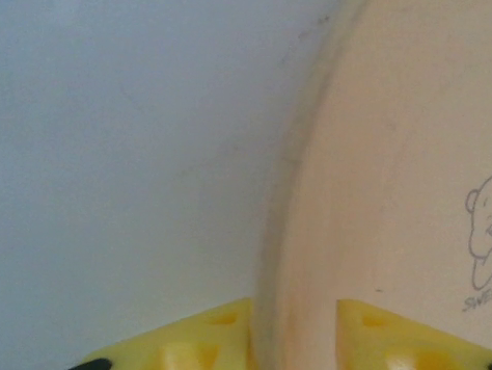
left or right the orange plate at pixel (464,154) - right
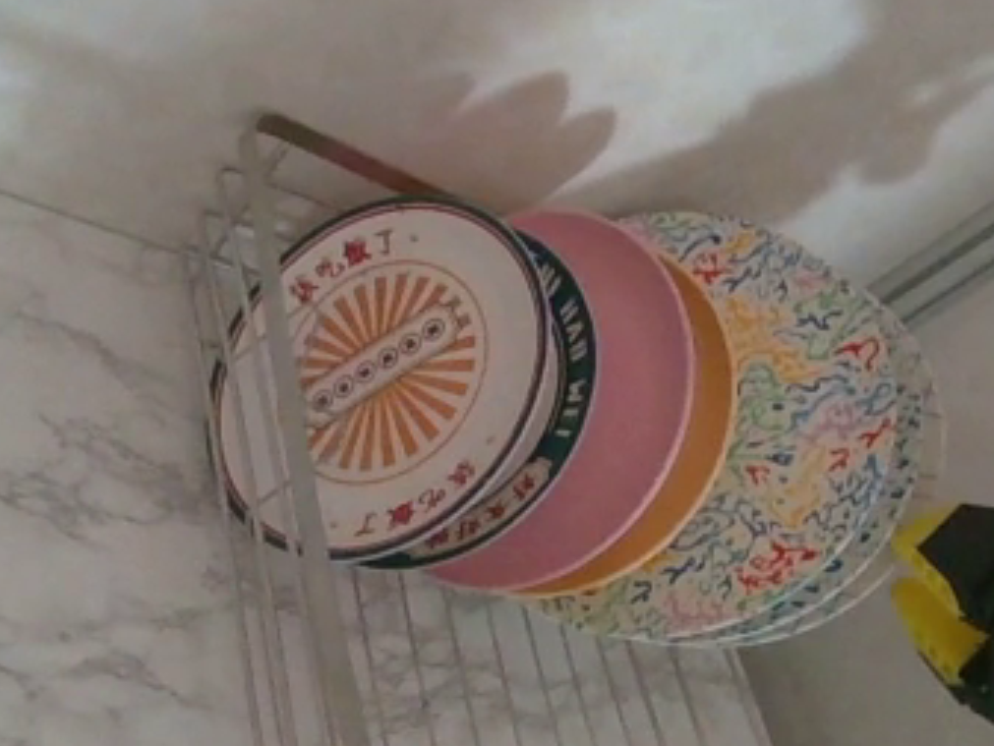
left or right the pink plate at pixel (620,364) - right
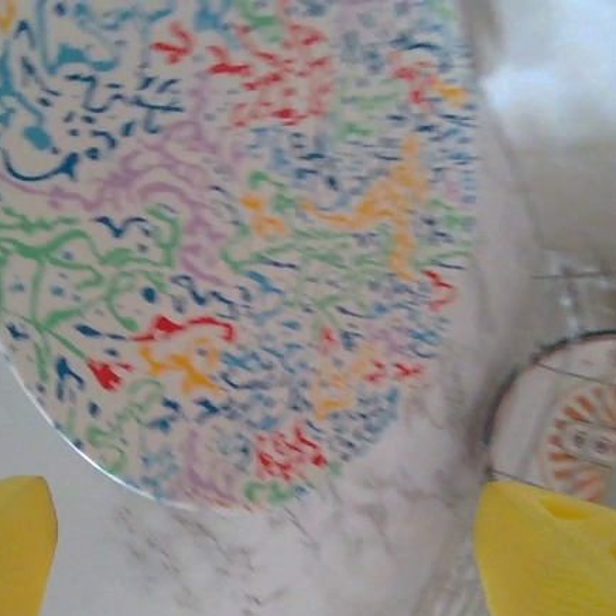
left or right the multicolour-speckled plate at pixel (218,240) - left
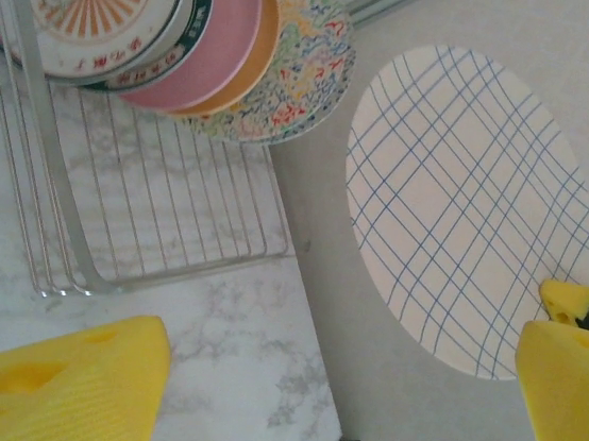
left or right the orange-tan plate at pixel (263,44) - left
